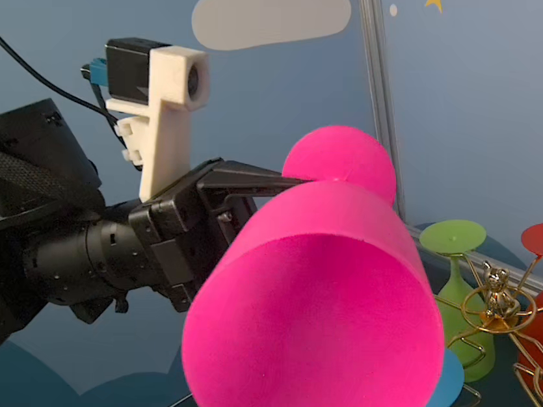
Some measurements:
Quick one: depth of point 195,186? 28.7 cm
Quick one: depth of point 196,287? 29.7 cm
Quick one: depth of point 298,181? 28.2 cm
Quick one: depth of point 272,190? 28.3 cm
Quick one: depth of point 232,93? 83.3 cm
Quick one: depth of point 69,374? 82.3 cm
